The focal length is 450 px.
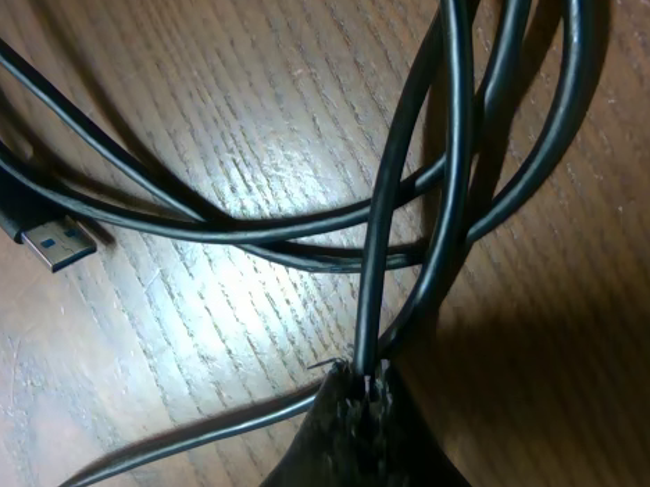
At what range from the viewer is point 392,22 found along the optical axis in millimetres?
91

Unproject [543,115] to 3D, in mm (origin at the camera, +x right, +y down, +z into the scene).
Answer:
(42, -25, 84)

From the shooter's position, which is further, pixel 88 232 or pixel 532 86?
pixel 88 232

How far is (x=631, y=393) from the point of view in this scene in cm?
8.7

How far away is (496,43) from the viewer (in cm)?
8.4

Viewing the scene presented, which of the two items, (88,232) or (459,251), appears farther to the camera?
(88,232)

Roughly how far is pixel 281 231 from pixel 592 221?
2.56 inches

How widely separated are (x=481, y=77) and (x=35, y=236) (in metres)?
0.116

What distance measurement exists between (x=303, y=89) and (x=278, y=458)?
0.093 m

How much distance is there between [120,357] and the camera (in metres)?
0.132

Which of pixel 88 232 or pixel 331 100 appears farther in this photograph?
pixel 88 232

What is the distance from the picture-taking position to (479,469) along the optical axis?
0.101 meters

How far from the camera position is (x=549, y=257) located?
88 mm

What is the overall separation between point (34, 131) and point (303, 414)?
10.5 centimetres

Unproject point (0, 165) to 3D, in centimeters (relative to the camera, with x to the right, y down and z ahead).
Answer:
(-8.7, -2.1, 12.6)

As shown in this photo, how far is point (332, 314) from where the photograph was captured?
10.7 centimetres

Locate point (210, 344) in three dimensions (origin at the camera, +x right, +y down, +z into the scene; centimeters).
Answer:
(-3.0, 2.7, 12.0)

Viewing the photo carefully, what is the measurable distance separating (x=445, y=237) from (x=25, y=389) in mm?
141

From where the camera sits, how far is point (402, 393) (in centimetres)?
8.1

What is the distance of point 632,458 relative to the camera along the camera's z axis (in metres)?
0.089

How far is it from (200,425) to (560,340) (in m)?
0.095
